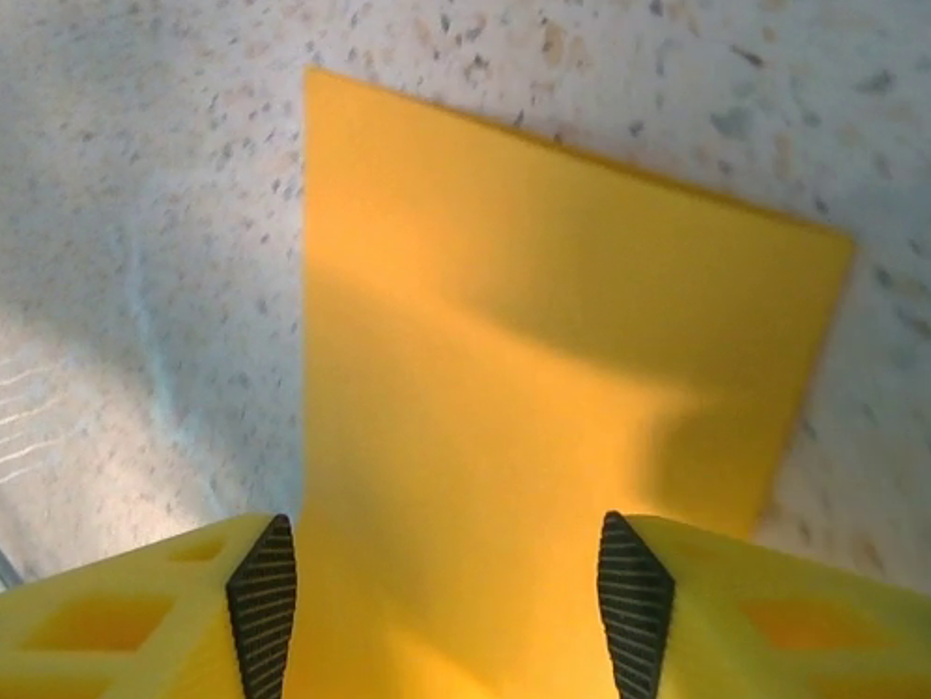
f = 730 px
- How far should I advance the hand so its fingertips are level with the paper located at (546, 365)?
- 1.0 inches.
- Does the paper located at (546, 365) sit on the left-hand side of the gripper in this picture? Answer yes or no.
- No.
